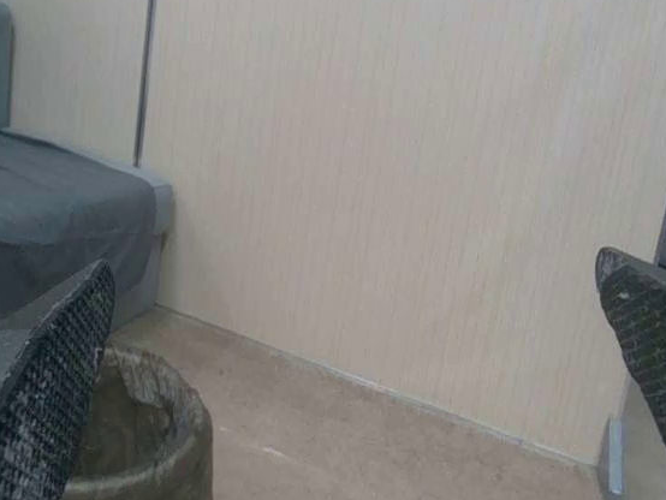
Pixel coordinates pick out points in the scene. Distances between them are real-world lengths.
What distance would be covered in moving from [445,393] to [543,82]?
1.954 ft

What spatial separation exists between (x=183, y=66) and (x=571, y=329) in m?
1.076

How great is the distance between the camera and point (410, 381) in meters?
1.487

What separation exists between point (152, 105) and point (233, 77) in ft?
0.798

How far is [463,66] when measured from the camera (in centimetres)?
136.7

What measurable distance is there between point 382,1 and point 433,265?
48.3 cm

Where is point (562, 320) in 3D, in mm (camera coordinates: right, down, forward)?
(529, 123, 1382)

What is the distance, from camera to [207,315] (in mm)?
1592

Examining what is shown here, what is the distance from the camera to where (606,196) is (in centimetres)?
132.8

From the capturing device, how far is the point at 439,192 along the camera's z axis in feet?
4.637

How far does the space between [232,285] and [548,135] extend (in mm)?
829

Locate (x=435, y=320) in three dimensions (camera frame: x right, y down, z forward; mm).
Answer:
(250, 130, 1452)

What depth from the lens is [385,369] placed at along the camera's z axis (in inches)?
58.99

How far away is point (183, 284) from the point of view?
1.599 metres

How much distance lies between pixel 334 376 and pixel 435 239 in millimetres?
362

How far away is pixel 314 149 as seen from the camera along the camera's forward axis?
1472 mm

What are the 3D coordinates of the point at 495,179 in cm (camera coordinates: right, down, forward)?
(37.5, -12.1, 137.9)

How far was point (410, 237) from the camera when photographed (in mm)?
1442
